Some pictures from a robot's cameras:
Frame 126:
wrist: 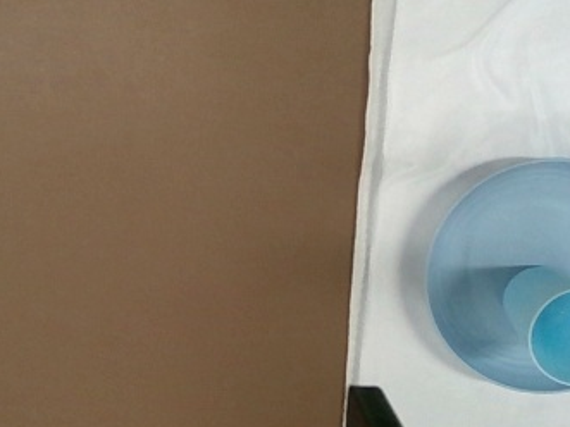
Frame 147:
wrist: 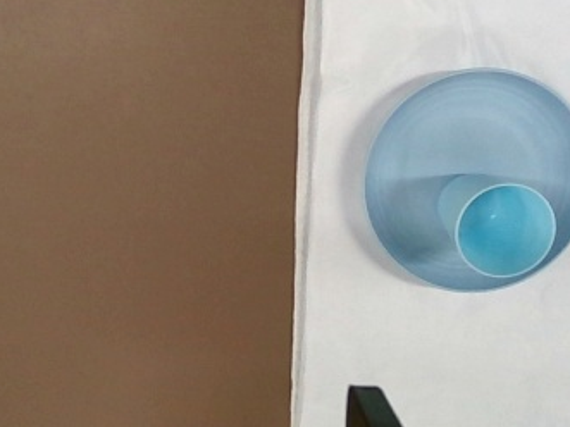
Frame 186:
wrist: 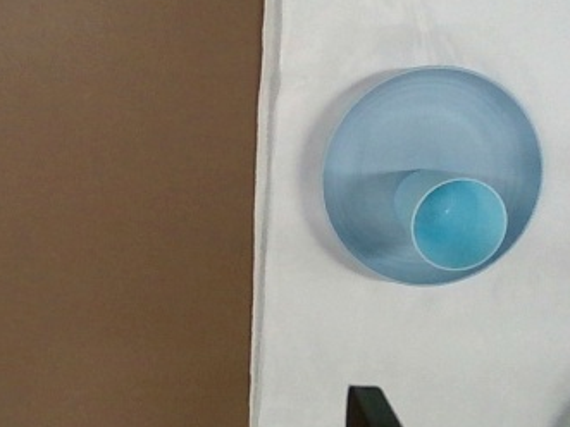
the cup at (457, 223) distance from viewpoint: 23.4 inches
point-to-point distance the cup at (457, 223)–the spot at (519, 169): 3.5 inches
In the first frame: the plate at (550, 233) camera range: 23.4 inches
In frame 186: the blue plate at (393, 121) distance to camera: 24.1 inches
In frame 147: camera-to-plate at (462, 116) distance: 23.9 inches
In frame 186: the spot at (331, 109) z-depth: 23.9 inches
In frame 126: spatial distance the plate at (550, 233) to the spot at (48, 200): 17.0 inches
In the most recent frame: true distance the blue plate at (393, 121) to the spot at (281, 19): 5.3 inches
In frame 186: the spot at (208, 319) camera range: 25.1 inches
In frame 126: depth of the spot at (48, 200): 22.7 inches
